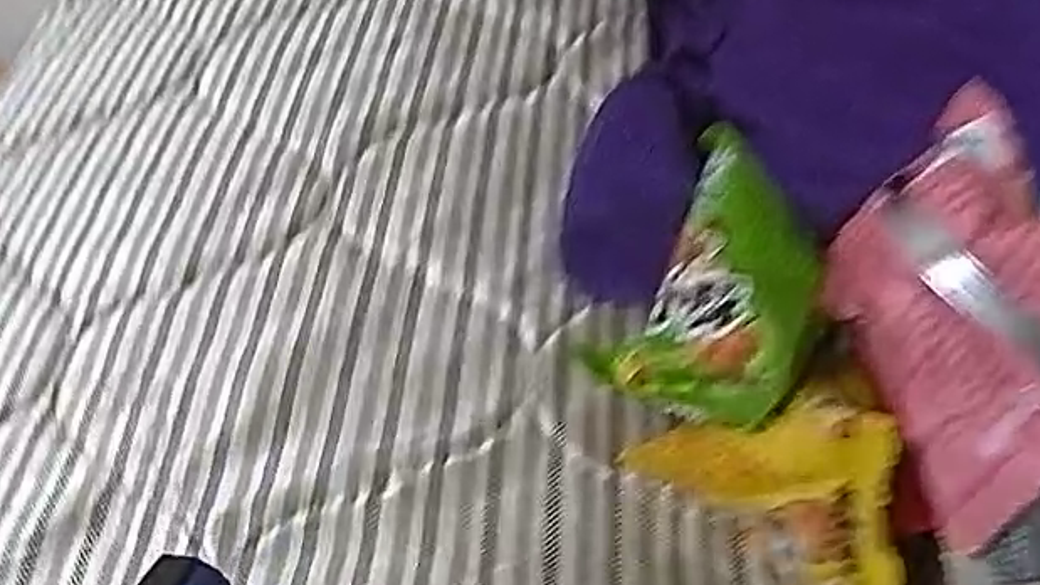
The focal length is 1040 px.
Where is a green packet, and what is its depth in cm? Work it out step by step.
Location: (716, 291)
Endpoints: (670, 414), (784, 199)
Span in the image = sqrt((784 - 670)^2 + (414 - 199)^2) = 243 px
Physical span ≈ 6.3 cm
Depth = focal length * physical span / span in the image = 1040 * 6.3 / 243 = 27.0 cm
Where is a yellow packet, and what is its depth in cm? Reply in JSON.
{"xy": [808, 510], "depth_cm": 22.1}
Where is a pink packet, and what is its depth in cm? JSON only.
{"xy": [968, 342], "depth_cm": 22.0}
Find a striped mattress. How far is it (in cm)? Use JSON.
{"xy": [288, 384], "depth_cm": 28.4}
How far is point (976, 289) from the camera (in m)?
0.216
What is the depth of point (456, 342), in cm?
30.1
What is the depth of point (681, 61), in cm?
37.1
